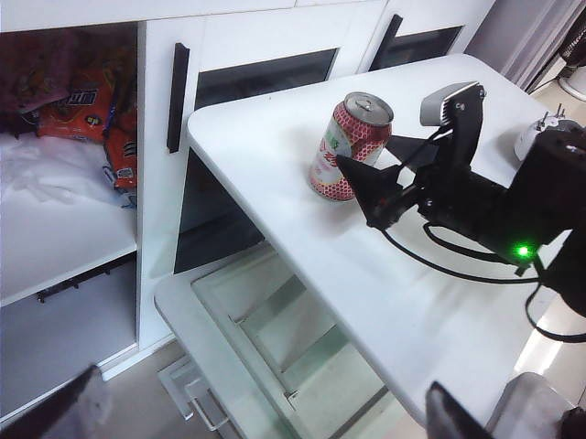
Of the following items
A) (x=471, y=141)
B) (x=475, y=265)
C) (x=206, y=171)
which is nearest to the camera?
(x=471, y=141)

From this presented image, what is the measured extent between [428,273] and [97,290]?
879mm

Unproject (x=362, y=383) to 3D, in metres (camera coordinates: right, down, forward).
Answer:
(0.113, 0.301, 0.769)

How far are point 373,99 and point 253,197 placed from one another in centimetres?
16.4

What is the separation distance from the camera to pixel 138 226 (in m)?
0.662

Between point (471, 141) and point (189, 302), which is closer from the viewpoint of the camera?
point (471, 141)

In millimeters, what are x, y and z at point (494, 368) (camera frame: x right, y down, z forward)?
(186, 142, 402)

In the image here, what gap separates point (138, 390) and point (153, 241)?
0.514 meters

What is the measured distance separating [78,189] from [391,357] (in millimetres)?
596

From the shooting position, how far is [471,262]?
48.8 centimetres

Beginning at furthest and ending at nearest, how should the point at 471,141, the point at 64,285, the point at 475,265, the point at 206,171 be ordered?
the point at 64,285 > the point at 206,171 > the point at 475,265 > the point at 471,141

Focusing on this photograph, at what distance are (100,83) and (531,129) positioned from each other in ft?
2.346

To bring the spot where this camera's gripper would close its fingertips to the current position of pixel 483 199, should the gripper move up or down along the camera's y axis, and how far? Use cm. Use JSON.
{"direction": "up", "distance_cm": 5.6}

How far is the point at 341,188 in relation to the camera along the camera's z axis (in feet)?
1.538

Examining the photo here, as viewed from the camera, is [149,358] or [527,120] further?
[149,358]

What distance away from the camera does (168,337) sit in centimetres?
106.9

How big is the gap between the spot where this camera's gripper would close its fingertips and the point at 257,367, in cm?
67.4

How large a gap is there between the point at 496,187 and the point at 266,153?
0.260m

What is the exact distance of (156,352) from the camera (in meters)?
1.082

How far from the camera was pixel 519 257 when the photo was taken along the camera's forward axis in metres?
0.349

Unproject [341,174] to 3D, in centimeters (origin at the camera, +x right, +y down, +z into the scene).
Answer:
(4.5, -5.1, 45.2)

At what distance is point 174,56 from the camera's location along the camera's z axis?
0.453 m

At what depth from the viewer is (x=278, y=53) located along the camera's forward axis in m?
0.563

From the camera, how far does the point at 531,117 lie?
0.789m

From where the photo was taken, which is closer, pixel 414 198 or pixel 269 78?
pixel 414 198

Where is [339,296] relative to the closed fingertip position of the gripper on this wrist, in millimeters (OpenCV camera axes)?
(47, 36, 308)

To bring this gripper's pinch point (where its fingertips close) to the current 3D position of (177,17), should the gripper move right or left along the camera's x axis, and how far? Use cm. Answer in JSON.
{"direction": "left", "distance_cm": 11.7}
